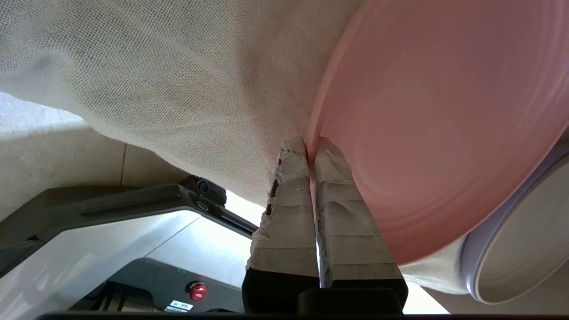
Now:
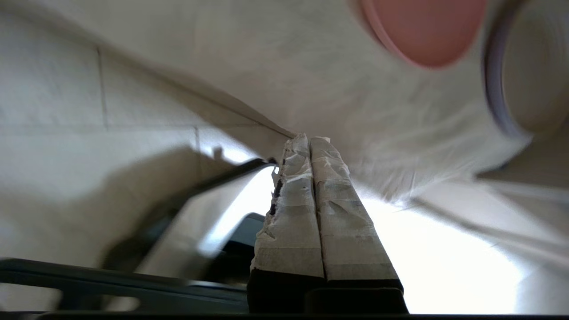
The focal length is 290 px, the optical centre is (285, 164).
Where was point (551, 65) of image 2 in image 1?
[557, 216]
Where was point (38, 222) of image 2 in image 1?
out of view
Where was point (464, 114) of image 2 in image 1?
[423, 263]
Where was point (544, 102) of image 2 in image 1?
[527, 256]
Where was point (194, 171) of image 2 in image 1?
[118, 158]
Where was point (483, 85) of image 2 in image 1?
[462, 241]
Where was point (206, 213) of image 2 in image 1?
[83, 253]
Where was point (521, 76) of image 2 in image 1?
[515, 225]
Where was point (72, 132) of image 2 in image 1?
out of view
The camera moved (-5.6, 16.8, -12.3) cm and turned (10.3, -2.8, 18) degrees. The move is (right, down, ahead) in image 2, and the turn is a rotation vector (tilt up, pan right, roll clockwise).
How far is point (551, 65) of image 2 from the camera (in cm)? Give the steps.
Match in image 1: (557, 216)
Lens distortion: small
Without the rotation = (557, 216) rotated by (-10.3, 2.8, -18) degrees = (603, 178)
Parallax in y = 178 - 65 = 113 px
Pixels from centre = 178 - 164 = 14 px
Depth = (focal length × move down - pixels from centre × move ahead) / parallax = (290 × 16.8 - 14 × (-12.3)) / 113 = (4872 - (-172.2)) / 113 = 5044.2 / 113 = 44.6 cm
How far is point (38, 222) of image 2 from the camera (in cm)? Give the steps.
Match in image 1: out of view, so can't triangulate
Estimated depth ≈ 54.3 cm
